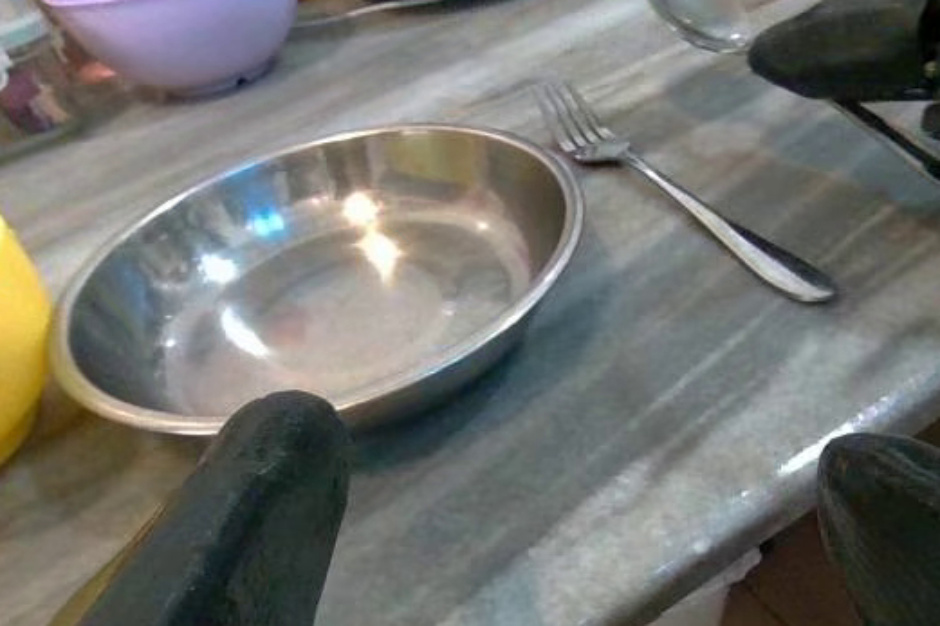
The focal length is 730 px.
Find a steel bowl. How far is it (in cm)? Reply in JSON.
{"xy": [358, 267], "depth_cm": 25.2}
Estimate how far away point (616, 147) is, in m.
0.294
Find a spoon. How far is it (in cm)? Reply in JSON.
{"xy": [699, 6], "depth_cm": 27.4}
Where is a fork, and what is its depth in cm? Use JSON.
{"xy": [578, 130], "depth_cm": 31.4}
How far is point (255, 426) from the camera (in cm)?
8.4
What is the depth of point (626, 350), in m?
0.209
